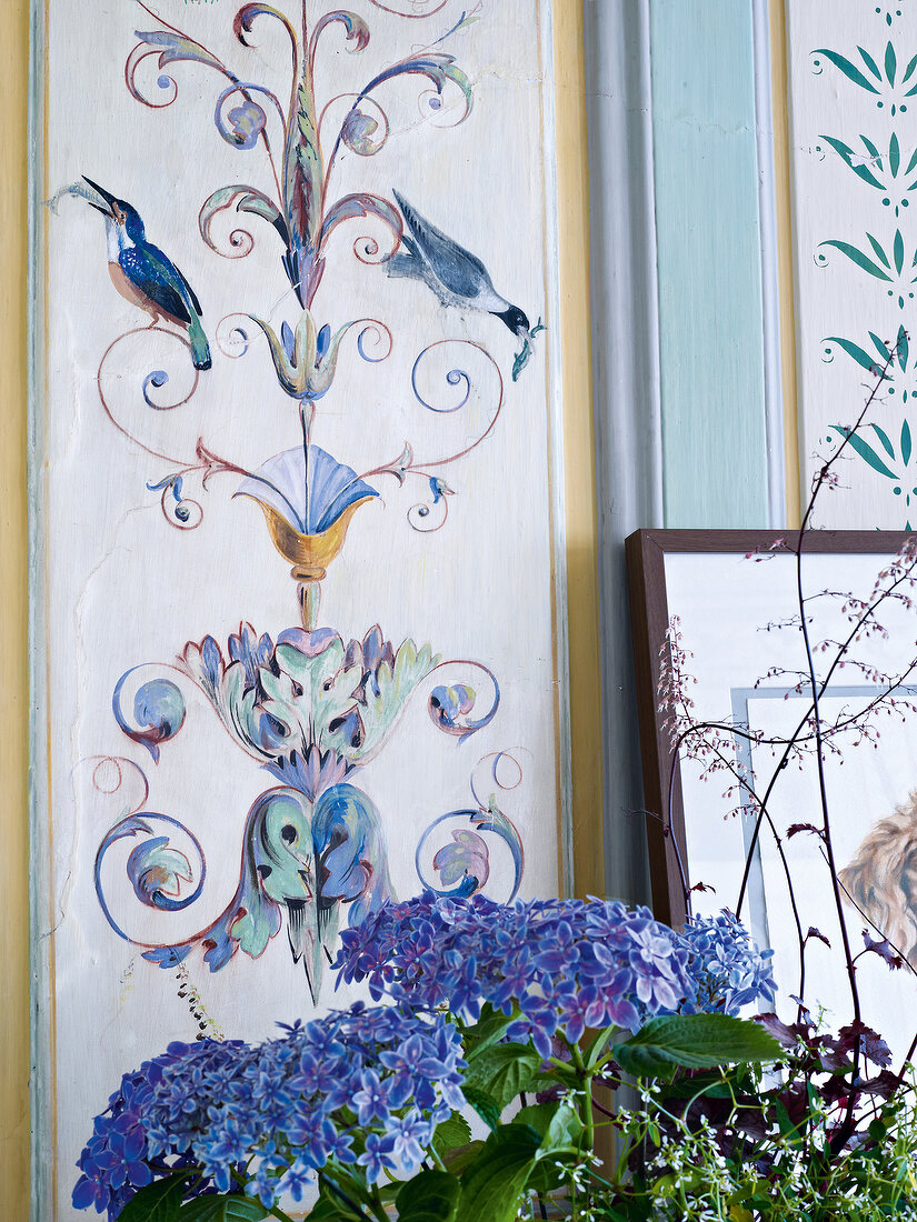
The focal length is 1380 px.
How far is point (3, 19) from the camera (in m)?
1.07
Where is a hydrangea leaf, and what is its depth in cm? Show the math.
Pixel: (695, 1043)
Edges: (615, 1050), (774, 1039)
Apparent size = √((774 − 615)² + (1050 − 1039)²) = 159 px
True size ≈ 8.6 cm
Depth = focal length × true size / apparent size = 1380 × 8.6 / 159 = 74.6 cm
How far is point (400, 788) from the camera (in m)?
1.05
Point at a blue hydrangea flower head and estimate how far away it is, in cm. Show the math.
Pixel: (521, 961)
Edges: (342, 949), (687, 973)
Apparent size = √((687 − 342)² + (973 − 949)²) = 346 px
True size ≈ 17.9 cm
Depth = focal length × true size / apparent size = 1380 × 17.9 / 346 = 71.4 cm
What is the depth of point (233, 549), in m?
1.06
